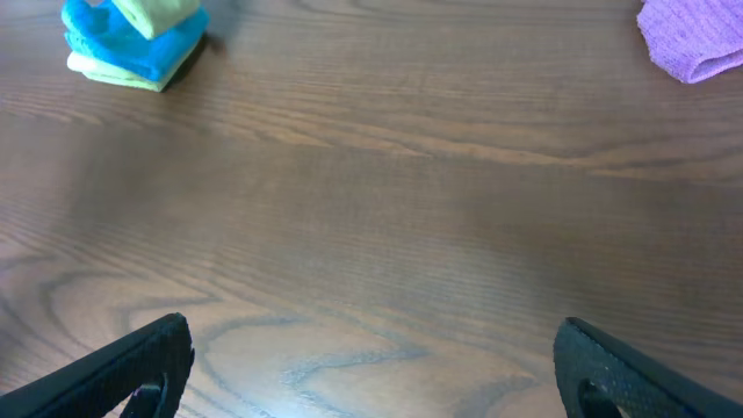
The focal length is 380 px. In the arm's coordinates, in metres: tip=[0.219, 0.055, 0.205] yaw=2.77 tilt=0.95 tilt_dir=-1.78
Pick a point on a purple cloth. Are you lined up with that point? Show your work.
Purple cloth: pixel (692, 28)
Spot straight below the gripper: (431, 390)
Offset right in the picture ≈ 0.261 m
Offset up in the picture ≈ 0.297 m
Picture right, in the arm's axes = (cos(yaw), sin(yaw)) = (cos(2.77), sin(2.77)) = (-0.932, 0.363)
Picture up, in the arm's axes = (-sin(yaw), cos(yaw)) = (-0.363, -0.932)
Move = offset right × picture right + offset up × picture up = 0.261 × (-0.932, 0.363) + 0.297 × (-0.363, -0.932) = (-0.351, -0.182) m
New position = tip + move = (0.219, 0.055) + (-0.351, -0.182) = (-0.132, -0.127) m
Distance to move = √((-0.351)² + (-0.182)²) = 0.395 m
Lined up (within 0.02 m)? 0.395 ≥ 0.02, so no
